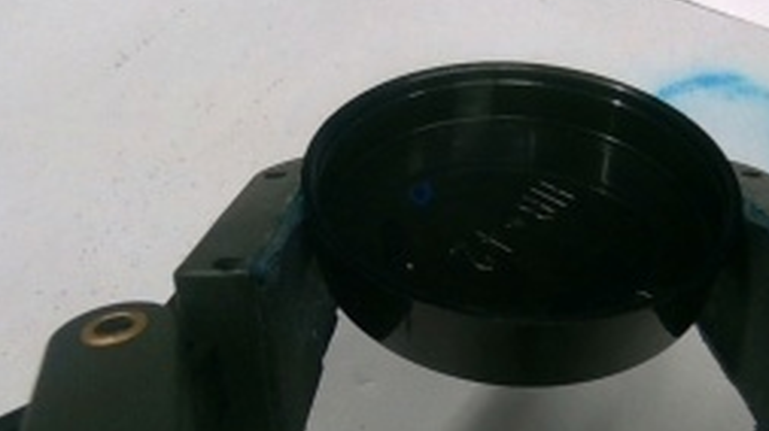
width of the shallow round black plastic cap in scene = 0.06 m
